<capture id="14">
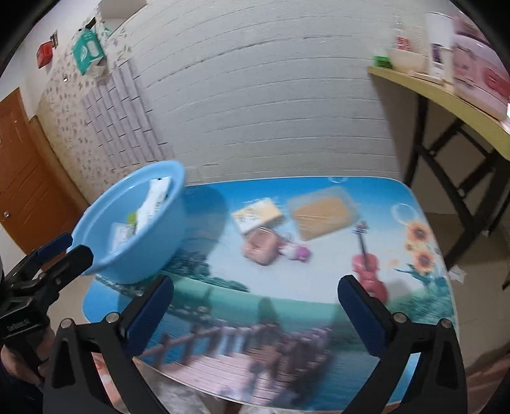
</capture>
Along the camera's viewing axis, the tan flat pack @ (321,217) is 10.4in out.
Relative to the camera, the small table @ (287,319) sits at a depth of 7.2in.
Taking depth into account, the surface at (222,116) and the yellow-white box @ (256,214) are 23.6in apart.
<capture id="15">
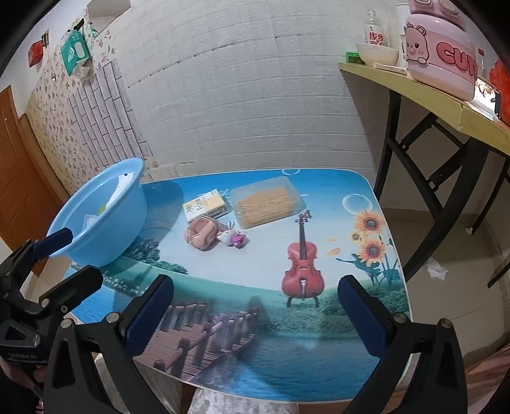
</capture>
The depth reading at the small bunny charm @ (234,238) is 9.5in.
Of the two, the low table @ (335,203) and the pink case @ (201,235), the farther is the low table.
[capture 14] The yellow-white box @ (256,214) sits 10.9in from the camera.
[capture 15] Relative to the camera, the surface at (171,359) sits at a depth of 5.9in.
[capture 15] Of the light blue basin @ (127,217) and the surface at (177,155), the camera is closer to the light blue basin @ (127,217).
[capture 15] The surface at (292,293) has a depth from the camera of 7.6in.
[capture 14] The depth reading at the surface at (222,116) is 27.5in.
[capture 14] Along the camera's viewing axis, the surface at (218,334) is 7.2in out.
